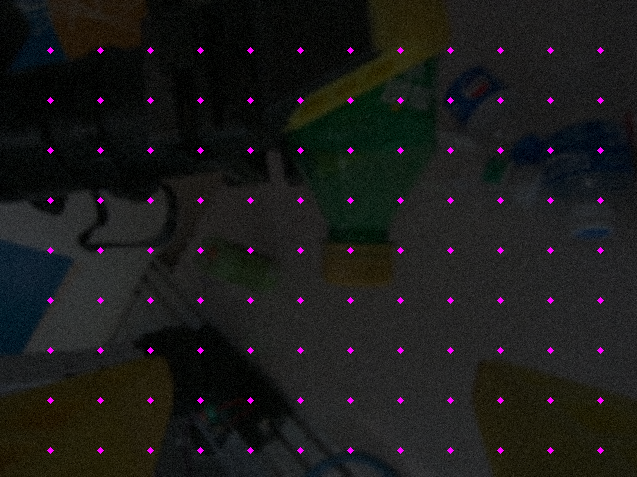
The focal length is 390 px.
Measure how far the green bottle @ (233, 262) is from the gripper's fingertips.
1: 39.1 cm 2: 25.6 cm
1
